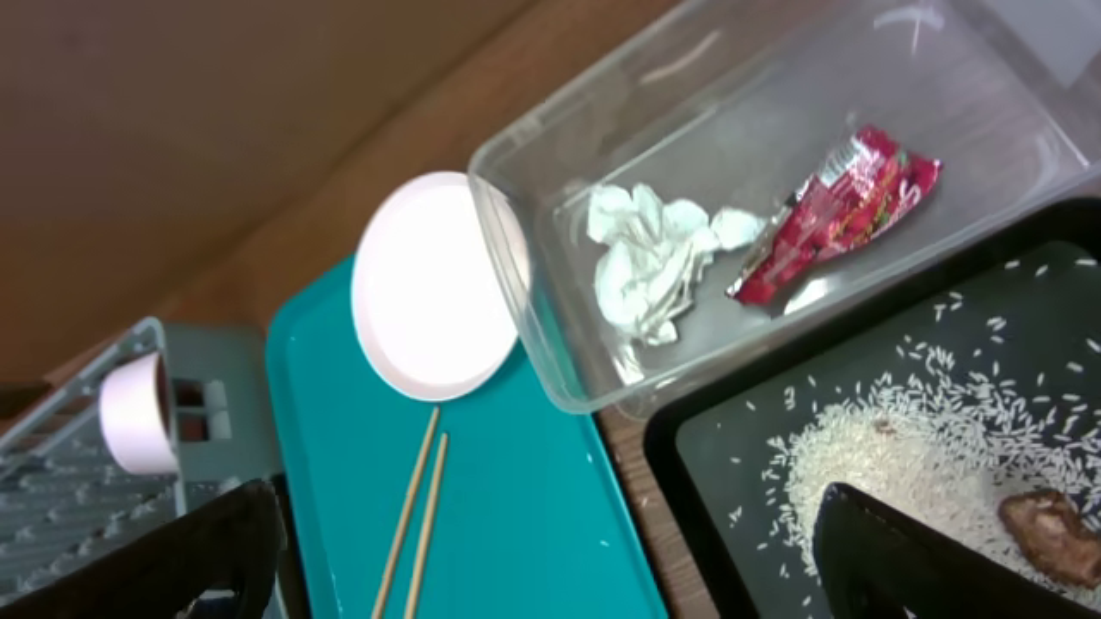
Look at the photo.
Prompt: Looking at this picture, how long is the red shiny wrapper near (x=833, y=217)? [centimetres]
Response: 13.0 centimetres.

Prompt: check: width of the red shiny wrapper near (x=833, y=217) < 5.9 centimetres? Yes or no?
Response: Yes.

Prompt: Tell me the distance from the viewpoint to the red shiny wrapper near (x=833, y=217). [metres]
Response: 0.336 metres.

